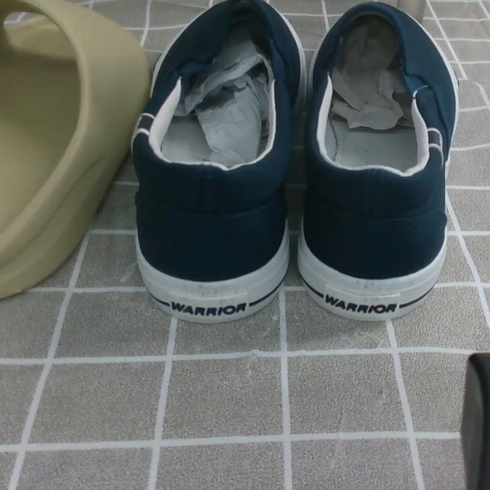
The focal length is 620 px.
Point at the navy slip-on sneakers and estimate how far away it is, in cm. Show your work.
Pixel: (209, 224)
Edge pixels: (132, 152), (287, 166)
Size in the image = √((287 − 132)² + (166 − 152)²) = 156 px
Real size ≈ 6.2 cm
Depth = focal length × real size ÷ size in the image = 620 × 6.2 ÷ 156 = 24.6 cm
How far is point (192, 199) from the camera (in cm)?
23.2
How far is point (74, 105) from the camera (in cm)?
37.0
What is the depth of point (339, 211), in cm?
24.9
